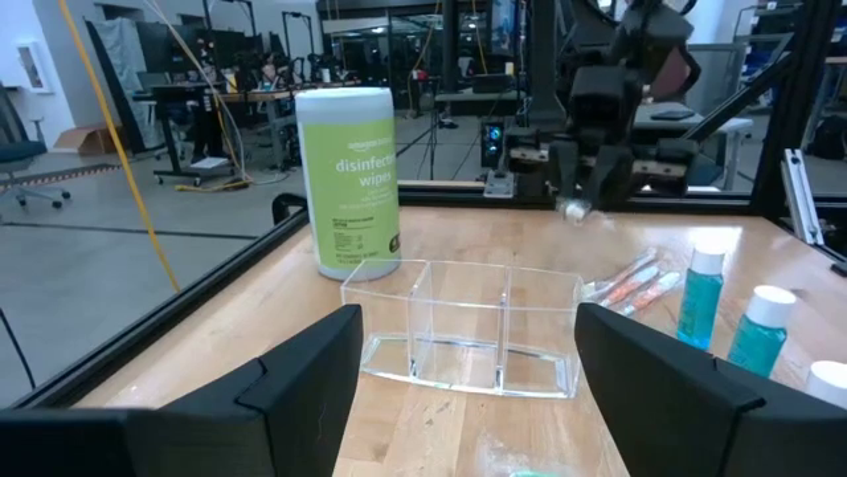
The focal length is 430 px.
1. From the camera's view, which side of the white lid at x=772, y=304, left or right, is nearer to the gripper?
left
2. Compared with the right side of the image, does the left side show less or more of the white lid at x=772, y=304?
less
